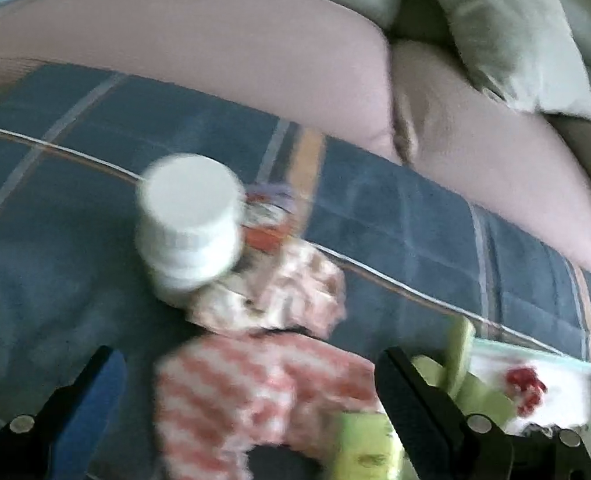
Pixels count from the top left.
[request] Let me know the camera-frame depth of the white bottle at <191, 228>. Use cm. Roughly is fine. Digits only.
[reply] 16
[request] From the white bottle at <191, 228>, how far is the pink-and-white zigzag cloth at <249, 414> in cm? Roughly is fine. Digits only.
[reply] 10
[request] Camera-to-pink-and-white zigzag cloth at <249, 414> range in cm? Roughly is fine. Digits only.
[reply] 18
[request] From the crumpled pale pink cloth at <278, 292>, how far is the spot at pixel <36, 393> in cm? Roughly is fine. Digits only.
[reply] 17
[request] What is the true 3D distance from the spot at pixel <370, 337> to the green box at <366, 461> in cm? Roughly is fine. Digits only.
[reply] 10
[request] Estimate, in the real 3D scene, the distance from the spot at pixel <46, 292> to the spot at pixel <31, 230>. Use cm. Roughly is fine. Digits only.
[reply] 6
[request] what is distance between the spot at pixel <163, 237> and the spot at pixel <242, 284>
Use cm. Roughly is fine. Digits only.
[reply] 6
